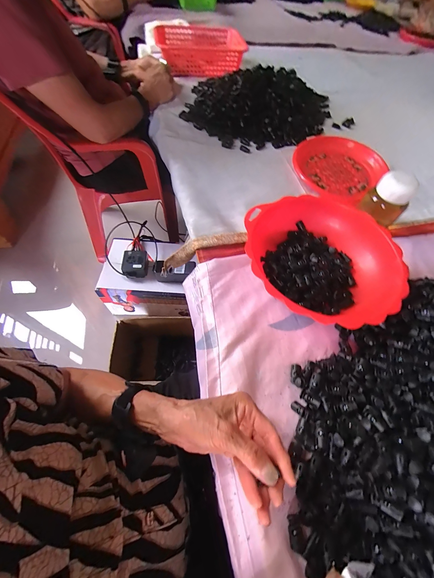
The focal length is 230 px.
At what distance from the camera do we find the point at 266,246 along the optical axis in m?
0.414

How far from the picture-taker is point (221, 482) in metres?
0.286

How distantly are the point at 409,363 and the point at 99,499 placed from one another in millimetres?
416

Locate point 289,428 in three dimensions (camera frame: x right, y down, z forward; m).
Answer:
(0.093, 0.180, 0.304)

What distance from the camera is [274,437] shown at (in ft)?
0.807

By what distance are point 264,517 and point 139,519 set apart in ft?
0.497

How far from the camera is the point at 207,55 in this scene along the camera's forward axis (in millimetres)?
711

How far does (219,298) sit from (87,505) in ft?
0.961

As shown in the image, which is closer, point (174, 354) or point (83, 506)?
point (83, 506)

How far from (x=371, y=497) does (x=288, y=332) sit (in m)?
0.199

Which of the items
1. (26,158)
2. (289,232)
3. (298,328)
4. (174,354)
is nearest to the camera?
(298,328)

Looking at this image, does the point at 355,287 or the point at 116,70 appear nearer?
the point at 355,287

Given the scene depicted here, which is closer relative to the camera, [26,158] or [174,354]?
[174,354]

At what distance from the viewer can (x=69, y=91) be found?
0.474 meters

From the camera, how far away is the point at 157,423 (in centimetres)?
27.6

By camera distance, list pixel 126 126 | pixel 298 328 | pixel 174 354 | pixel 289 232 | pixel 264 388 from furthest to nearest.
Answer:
pixel 174 354 → pixel 126 126 → pixel 289 232 → pixel 298 328 → pixel 264 388

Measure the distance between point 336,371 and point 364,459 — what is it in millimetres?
101

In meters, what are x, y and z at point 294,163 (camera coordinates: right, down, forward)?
(0.192, -0.311, 0.574)

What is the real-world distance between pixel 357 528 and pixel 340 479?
0.136 feet

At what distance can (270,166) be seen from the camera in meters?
0.565

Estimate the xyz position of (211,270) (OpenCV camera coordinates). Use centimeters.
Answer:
(-1.0, -3.3, 41.0)

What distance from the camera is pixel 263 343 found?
0.360 metres

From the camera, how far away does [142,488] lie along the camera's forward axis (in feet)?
0.973
